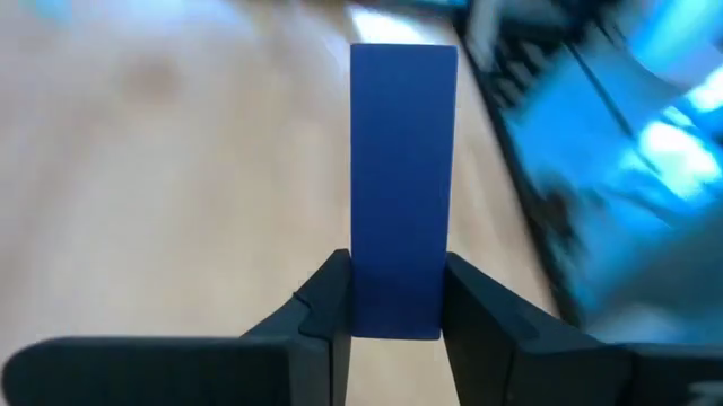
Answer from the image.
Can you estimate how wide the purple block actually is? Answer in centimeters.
2.5 centimeters
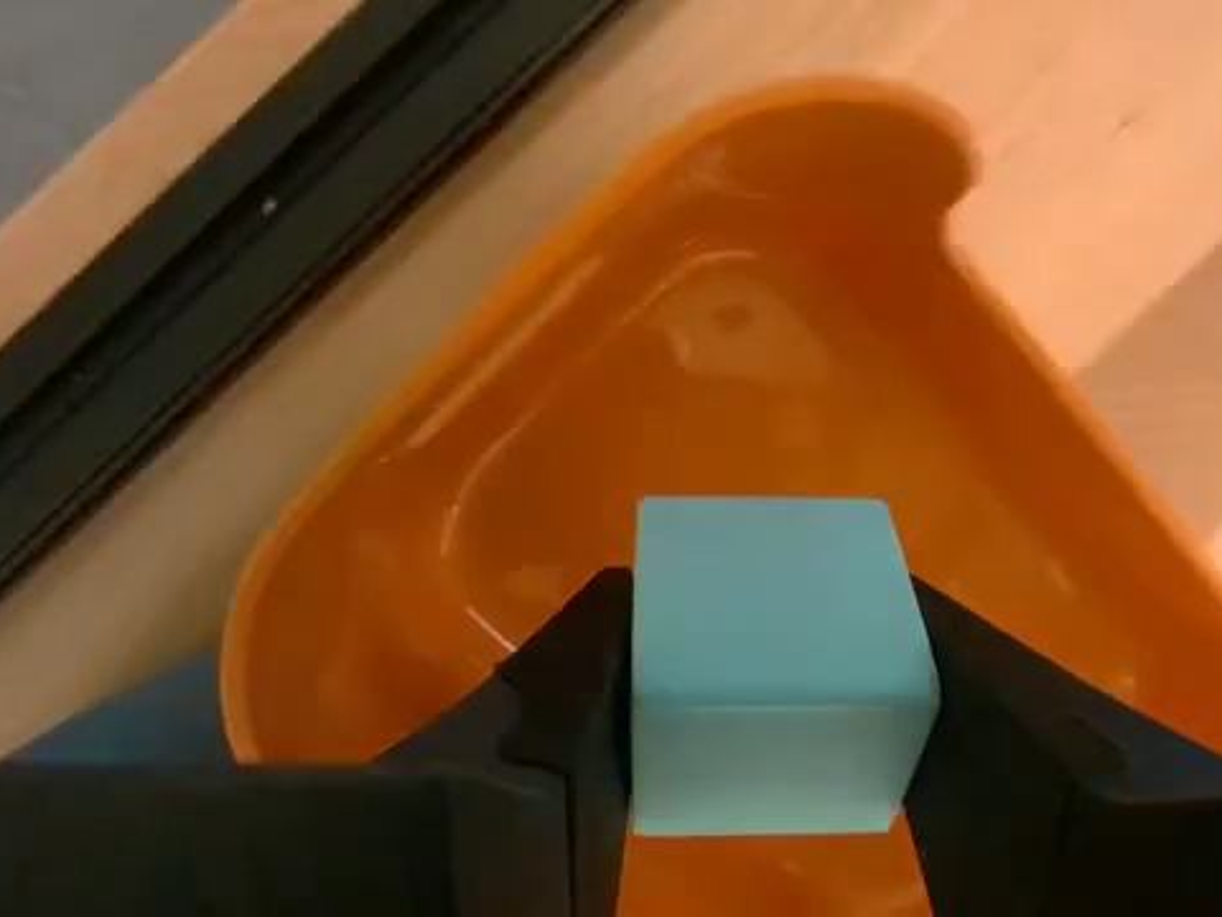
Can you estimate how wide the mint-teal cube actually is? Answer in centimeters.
2.9 centimeters
